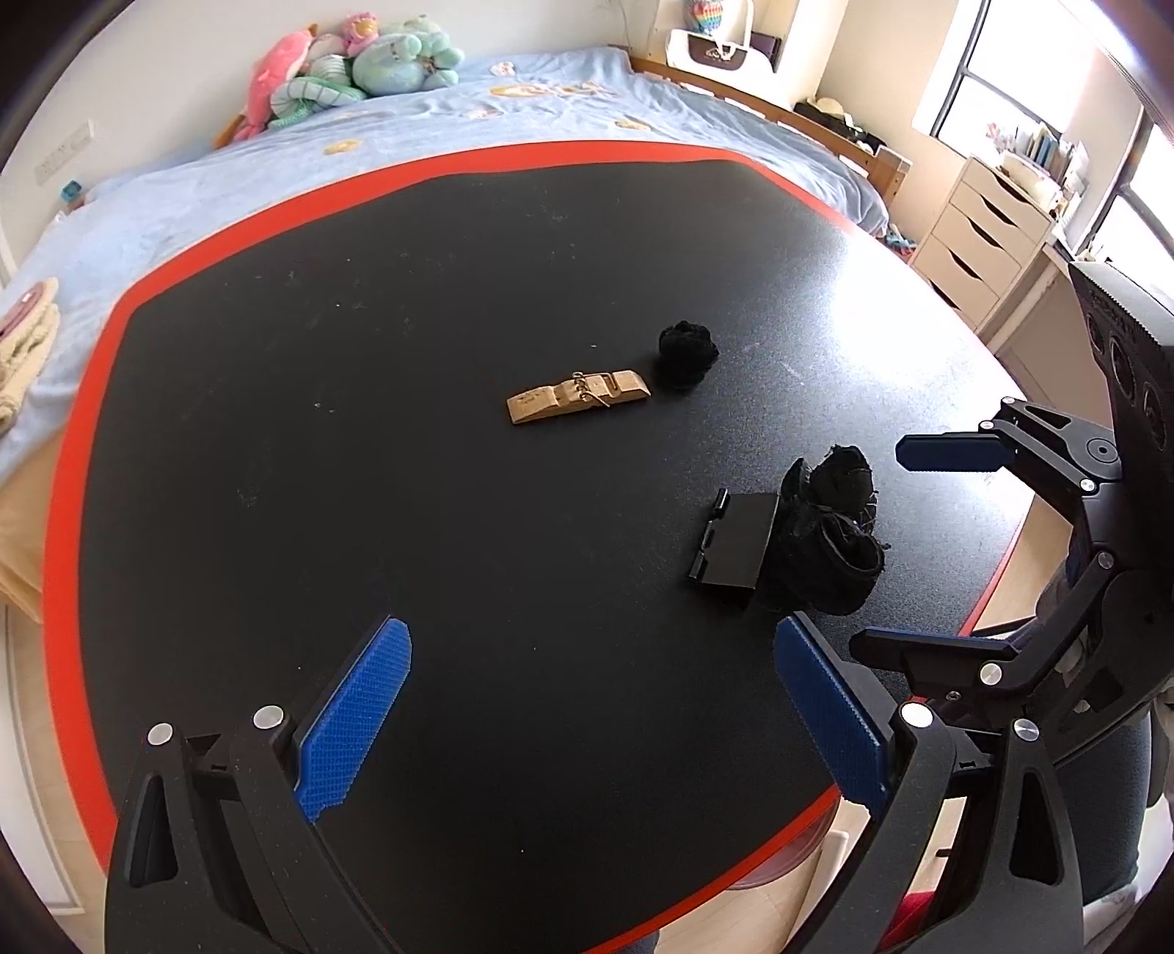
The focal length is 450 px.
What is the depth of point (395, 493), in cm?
15.5
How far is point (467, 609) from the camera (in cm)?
13.9
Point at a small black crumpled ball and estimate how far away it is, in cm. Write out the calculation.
Location: (685, 355)
Edges: (657, 352), (714, 364)
Apparent size = √((714 − 657)² + (364 − 352)²) = 58 px
True size ≈ 2.6 cm
Distance from the camera = focal length × true size ÷ apparent size = 450 × 2.6 ÷ 58 = 20.2 cm
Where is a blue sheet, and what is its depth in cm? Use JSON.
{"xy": [412, 131], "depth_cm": 52.9}
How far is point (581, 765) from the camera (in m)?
0.120
